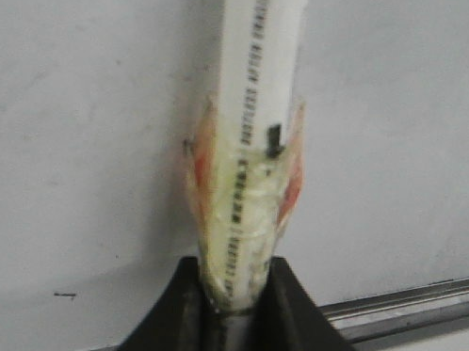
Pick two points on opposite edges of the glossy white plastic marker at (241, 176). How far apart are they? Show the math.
Physical size ≈ 2.5 cm
Edges: (189, 173), (300, 180)
Size in pixels = √((300 - 189)² + (180 - 173)²) = 111 px
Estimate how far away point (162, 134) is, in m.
0.106
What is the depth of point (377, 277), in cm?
17.3
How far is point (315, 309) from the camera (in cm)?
8.9
